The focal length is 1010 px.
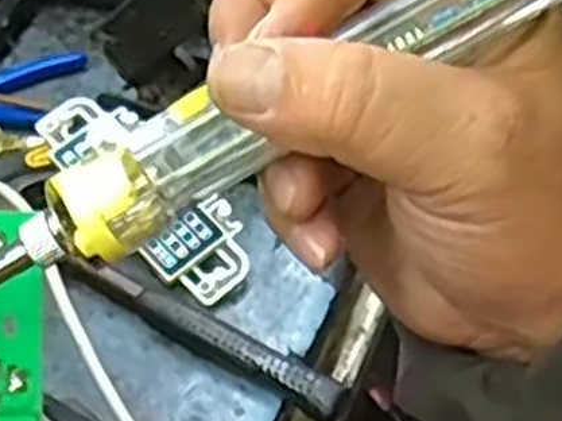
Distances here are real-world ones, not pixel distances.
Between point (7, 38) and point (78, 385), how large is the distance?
334 millimetres

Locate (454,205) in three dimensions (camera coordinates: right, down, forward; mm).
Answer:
(40, -1, 230)

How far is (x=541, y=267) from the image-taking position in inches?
9.51

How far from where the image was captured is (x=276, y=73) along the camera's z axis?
22.0 centimetres

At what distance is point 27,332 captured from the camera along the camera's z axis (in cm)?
27.9

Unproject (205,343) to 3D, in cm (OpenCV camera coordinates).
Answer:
(-4.0, 7.0, 53.4)

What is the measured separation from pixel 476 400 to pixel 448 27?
3.96 inches

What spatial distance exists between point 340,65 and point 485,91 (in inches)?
1.36

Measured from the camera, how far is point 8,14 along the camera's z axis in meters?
0.756

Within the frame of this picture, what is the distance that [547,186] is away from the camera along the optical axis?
232 millimetres

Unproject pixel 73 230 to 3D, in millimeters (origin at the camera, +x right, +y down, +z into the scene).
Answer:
(-49, 5, 239)

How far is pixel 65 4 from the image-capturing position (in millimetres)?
796

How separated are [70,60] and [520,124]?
1.830 ft

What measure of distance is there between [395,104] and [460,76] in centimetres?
2.1

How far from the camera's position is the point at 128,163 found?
24.0 cm

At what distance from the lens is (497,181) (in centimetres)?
22.4

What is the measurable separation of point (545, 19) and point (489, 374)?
9.5 cm

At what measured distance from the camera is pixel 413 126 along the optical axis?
0.217 metres
